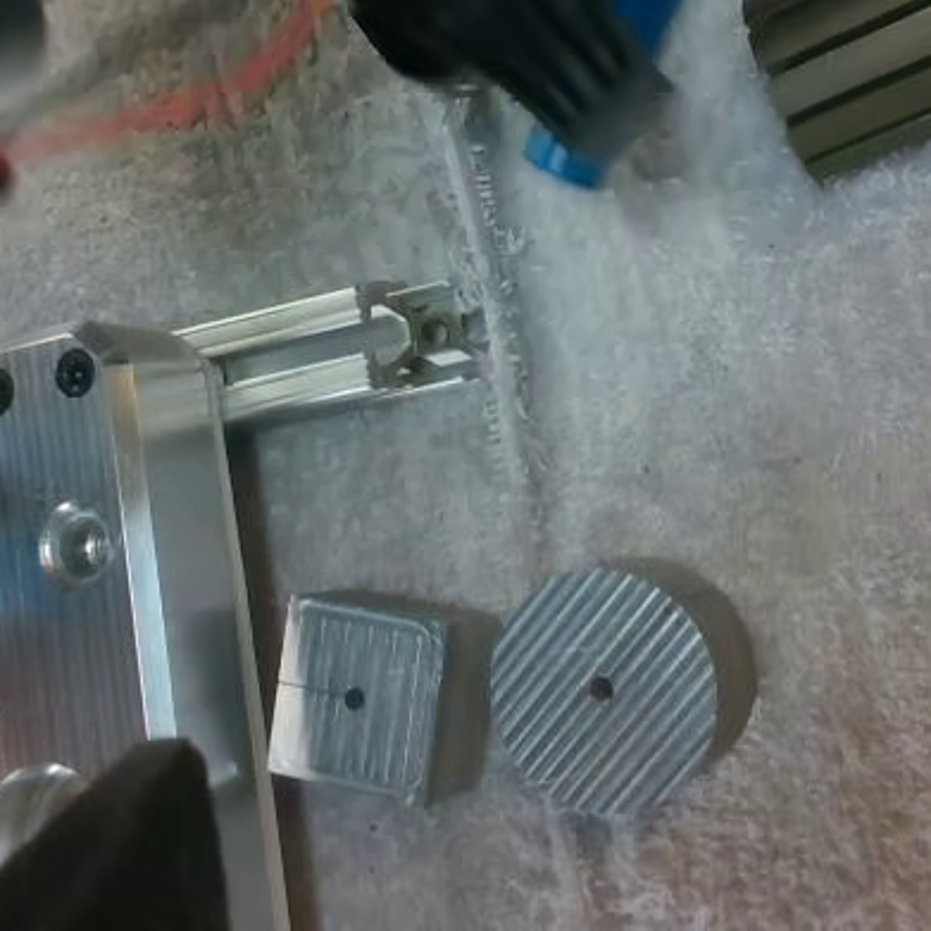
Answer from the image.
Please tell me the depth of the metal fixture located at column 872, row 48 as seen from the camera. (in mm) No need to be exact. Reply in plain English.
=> Roughly 269 millimetres.
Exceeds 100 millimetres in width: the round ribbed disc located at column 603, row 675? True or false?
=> False.
